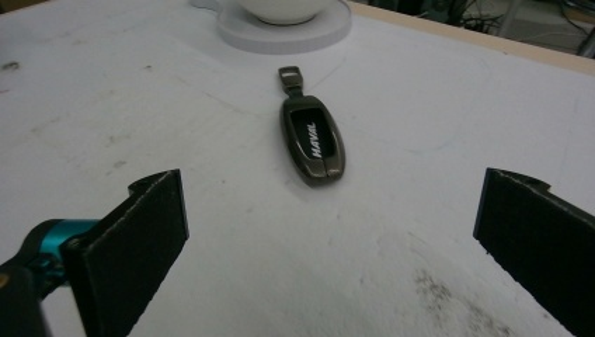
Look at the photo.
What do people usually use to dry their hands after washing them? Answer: A towel
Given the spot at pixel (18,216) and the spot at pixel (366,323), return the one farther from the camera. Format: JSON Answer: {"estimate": "spot at pixel (18,216)"}
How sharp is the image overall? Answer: Slightly soft and grainy
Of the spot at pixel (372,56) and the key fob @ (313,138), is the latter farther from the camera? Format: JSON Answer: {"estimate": false}
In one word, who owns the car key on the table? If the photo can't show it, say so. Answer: Unknown
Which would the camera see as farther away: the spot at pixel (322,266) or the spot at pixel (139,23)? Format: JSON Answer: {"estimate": "spot at pixel (139,23)"}
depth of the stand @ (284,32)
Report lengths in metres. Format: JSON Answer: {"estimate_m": 0.338}
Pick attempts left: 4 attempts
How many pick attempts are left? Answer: 4 attempts
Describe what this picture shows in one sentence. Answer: A dark car key fob lies on a scuffed white tabletop between two black gripper fingers, with a round white object on a flat base behind it.
